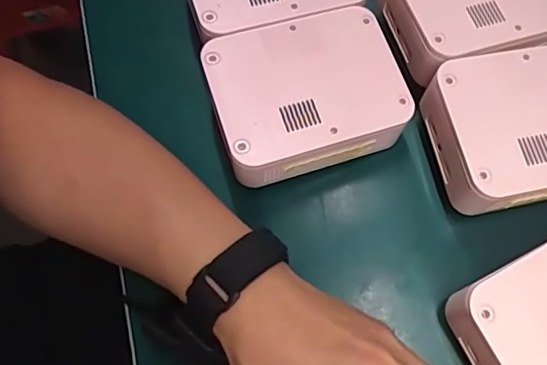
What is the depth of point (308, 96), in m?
0.338
